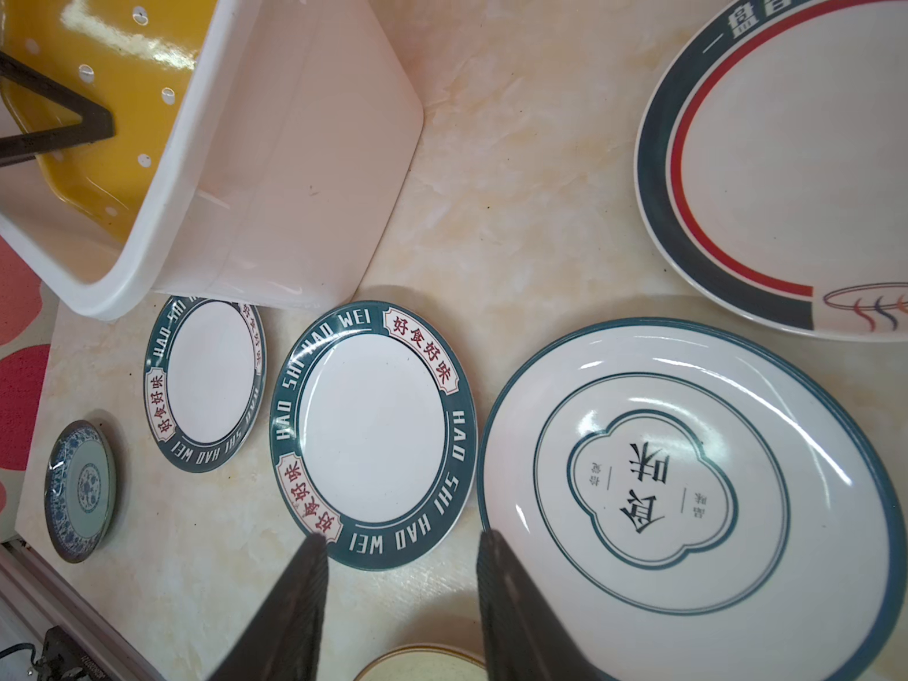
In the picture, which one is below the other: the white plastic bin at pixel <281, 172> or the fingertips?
the fingertips

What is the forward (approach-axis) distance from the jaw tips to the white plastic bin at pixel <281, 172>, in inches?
~6.0 inches

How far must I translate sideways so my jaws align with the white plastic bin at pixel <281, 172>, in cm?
left 5.9 centimeters

